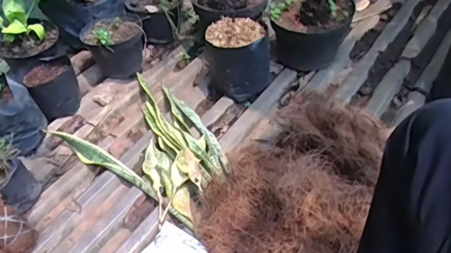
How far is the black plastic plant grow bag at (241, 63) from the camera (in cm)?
110.7
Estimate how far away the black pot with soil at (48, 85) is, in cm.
113.5
